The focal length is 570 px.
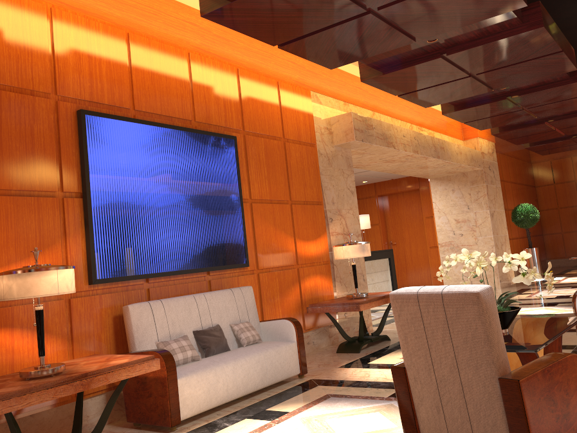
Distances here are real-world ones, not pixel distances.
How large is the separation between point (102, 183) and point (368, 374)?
119 inches

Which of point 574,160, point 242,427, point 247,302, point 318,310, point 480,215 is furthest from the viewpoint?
point 574,160

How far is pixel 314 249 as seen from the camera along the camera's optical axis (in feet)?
24.4

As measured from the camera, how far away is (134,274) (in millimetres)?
4944

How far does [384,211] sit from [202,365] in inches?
485

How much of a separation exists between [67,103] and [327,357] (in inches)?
156

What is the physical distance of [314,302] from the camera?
7274 millimetres

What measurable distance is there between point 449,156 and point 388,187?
459cm

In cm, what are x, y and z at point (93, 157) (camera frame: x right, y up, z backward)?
(-163, 49, -474)

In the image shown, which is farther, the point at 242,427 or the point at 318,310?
the point at 318,310

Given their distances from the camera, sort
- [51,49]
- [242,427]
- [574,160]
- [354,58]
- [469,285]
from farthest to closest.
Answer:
[574,160], [354,58], [51,49], [242,427], [469,285]

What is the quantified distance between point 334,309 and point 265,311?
81 cm

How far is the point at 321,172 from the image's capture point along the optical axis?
792 centimetres

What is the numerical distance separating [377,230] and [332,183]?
8250 mm

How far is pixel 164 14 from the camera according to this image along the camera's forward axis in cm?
576

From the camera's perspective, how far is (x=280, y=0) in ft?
15.2

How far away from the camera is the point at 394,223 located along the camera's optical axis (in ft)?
53.2

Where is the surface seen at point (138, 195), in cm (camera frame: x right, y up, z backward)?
(-134, 19, -508)

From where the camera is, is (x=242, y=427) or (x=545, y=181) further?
(x=545, y=181)

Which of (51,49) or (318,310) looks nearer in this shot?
(51,49)

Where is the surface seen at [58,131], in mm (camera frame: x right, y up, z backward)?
(-1859, 687, -4573)

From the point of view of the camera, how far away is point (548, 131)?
1228cm

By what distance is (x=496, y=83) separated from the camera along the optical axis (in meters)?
7.95
